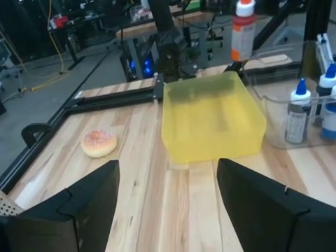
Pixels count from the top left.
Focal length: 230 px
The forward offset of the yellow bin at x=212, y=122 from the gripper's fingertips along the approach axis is 413 mm.
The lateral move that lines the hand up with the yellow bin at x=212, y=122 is 135 mm right.
